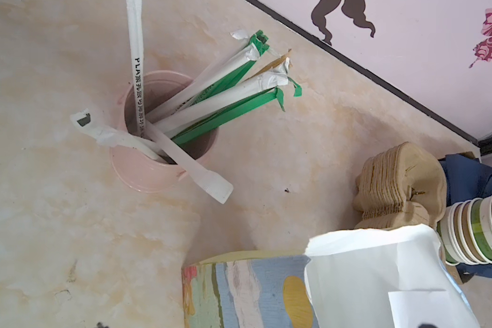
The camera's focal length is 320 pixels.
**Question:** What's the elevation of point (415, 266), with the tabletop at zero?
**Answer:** 0.243 metres.

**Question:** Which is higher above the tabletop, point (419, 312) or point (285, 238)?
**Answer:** Point (419, 312).

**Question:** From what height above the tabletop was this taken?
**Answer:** 0.395 metres.

